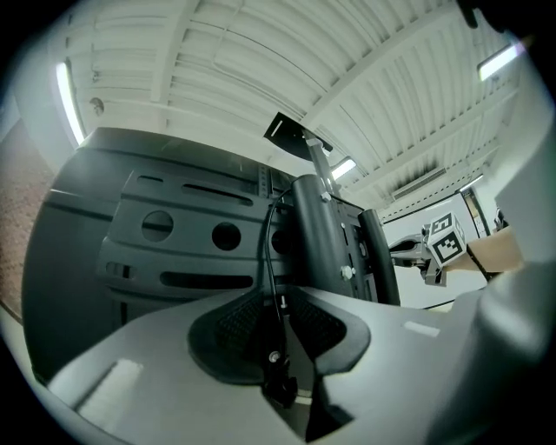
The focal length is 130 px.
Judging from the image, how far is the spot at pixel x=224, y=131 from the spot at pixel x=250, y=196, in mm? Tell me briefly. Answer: roughly 1633 millimeters
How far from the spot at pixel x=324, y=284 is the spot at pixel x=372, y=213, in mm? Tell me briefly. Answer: Roughly 251 millimeters in a straight line.
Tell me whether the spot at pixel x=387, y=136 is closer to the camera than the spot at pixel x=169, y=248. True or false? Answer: false
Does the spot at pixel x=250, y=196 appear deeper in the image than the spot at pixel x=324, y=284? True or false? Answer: true
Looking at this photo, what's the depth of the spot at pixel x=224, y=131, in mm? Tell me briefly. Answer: Maybe 1294 millimeters.
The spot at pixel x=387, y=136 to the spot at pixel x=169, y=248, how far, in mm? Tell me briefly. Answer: Best guess: 2430 millimeters.
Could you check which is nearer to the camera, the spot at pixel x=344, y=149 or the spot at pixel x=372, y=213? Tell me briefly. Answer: Pretty sure it's the spot at pixel x=372, y=213.
